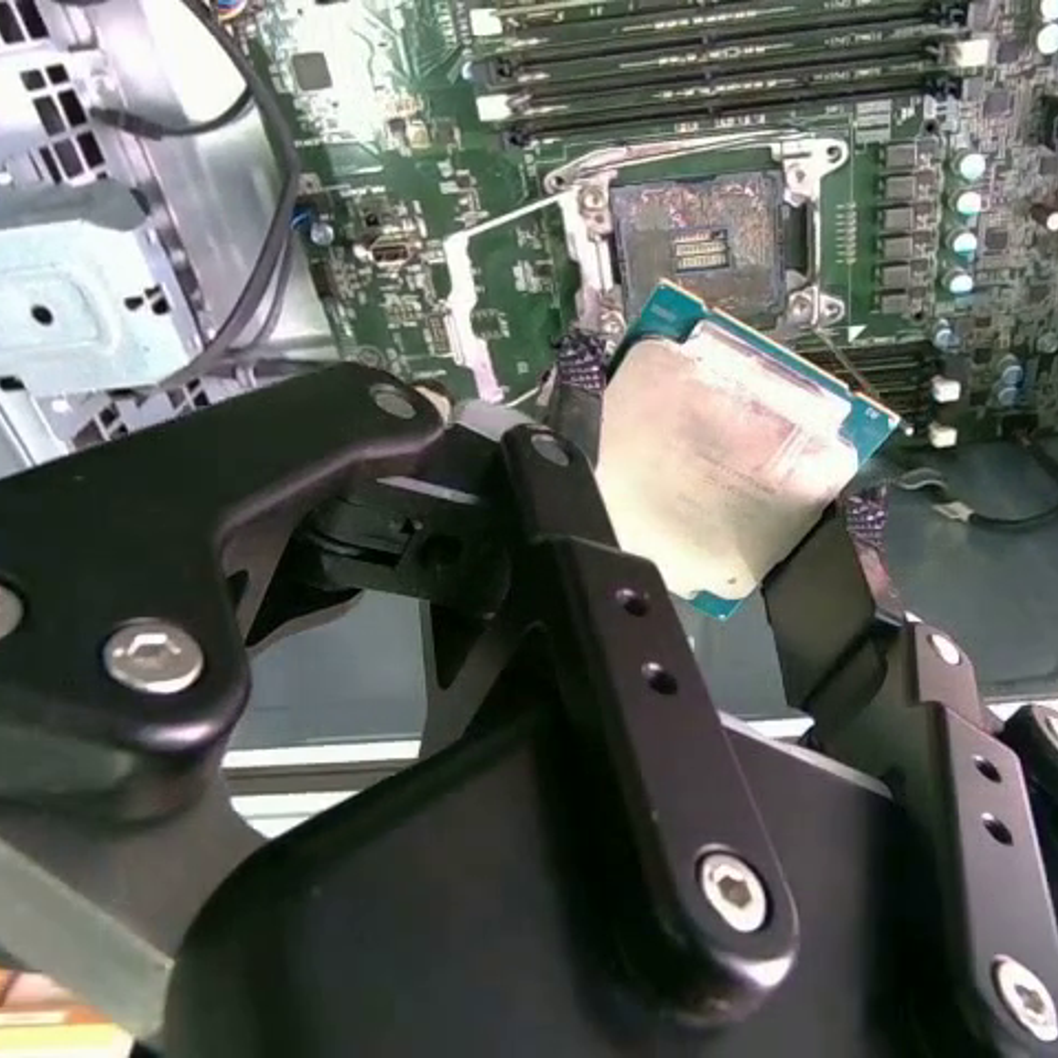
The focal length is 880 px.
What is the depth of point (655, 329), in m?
0.133
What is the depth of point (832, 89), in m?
0.280
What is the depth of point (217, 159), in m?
0.313
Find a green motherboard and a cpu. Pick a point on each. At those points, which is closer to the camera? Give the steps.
Green motherboard: at (1037, 331), depth ≈ 32.7 cm
Cpu: at (743, 455), depth ≈ 14.3 cm
Depths: 14.3 < 32.7
Closer to the camera: cpu
